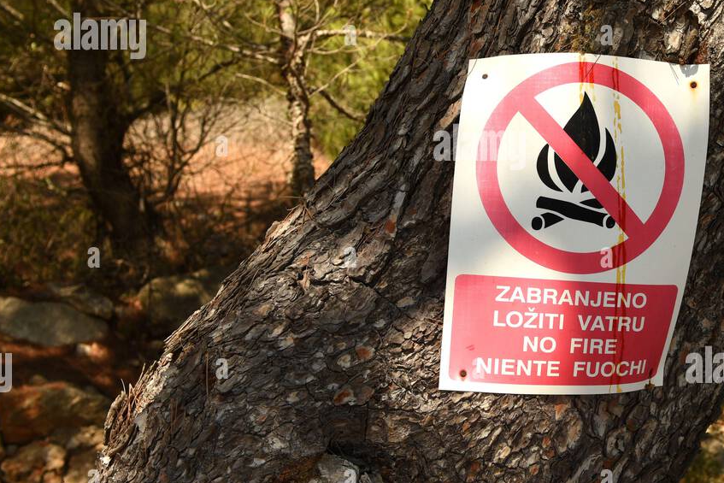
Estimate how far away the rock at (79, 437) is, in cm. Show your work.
Edge pixels: (54, 439), (103, 436)
True size: about 28.2 cm
Size in the image = sqrt((103 - 54)^2 + (439 - 436)^2) = 49 px
Focal length: about 860 px
Distance = focal length * true size / size in the image = 860 * 28.2 / 49 = 494.9 cm
